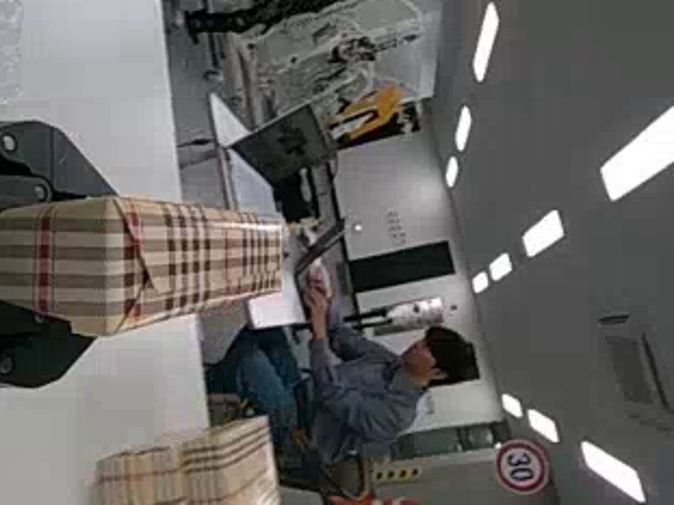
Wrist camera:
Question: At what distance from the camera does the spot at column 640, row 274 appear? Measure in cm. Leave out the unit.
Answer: 331.5

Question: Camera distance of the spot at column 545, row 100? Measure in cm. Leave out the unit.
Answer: 419.9

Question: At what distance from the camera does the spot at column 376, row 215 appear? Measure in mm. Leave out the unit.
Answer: 8919

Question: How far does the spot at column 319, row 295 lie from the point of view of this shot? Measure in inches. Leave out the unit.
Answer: 66.1

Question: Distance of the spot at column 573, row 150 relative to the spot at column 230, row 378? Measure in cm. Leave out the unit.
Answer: 342.8

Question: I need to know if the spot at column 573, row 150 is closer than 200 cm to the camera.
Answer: no

